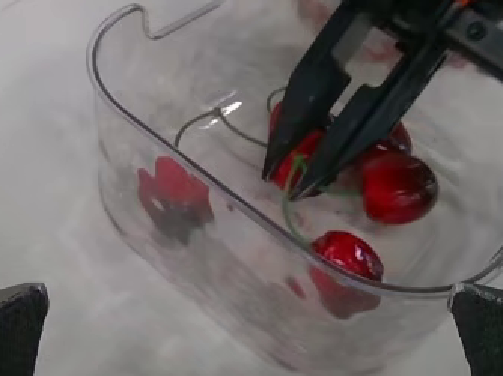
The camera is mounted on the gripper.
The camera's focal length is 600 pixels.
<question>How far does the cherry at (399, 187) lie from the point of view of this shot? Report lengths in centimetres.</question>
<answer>I'd estimate 24.4 centimetres.</answer>
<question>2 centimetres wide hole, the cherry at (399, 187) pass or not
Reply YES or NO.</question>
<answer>NO.</answer>
